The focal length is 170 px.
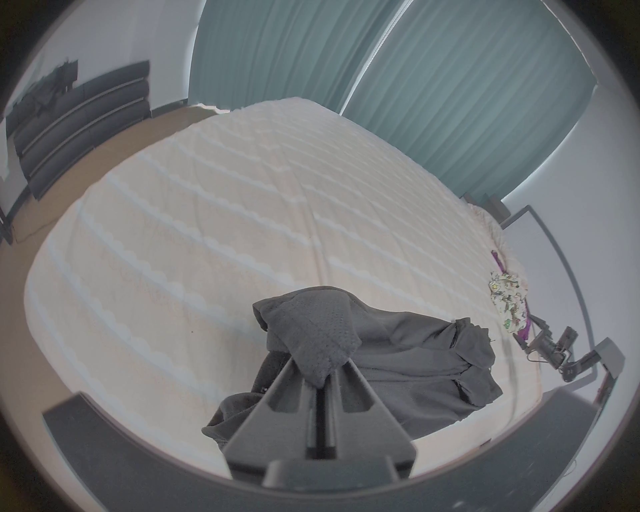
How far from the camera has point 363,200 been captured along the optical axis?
0.411m

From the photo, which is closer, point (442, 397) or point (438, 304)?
point (442, 397)

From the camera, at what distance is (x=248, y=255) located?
0.721ft

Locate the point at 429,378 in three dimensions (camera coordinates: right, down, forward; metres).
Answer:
(0.171, 0.189, 0.204)

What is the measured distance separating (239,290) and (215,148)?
12.55 inches

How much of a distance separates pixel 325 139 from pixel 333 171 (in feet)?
0.755

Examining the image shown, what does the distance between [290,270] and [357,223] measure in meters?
0.187

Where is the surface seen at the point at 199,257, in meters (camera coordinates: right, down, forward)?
(-0.150, 0.001, 0.191)

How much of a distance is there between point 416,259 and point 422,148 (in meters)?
1.390

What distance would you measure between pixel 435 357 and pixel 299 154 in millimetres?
534

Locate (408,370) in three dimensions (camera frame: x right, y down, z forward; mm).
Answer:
(121, 155, 193)

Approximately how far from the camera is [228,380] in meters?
0.139

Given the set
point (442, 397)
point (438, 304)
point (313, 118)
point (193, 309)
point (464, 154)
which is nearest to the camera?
point (193, 309)

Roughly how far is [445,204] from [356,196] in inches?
26.94

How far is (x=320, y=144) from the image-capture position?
0.508 metres

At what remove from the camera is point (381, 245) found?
345mm

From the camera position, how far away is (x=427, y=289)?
33.8 cm

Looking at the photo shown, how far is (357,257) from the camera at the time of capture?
30.1cm

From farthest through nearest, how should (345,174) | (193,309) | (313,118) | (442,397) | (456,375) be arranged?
1. (313,118)
2. (345,174)
3. (456,375)
4. (442,397)
5. (193,309)

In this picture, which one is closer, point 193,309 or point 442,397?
point 193,309

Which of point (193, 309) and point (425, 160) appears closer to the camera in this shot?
point (193, 309)

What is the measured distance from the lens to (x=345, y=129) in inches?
28.99

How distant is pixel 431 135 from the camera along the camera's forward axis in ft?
3.540
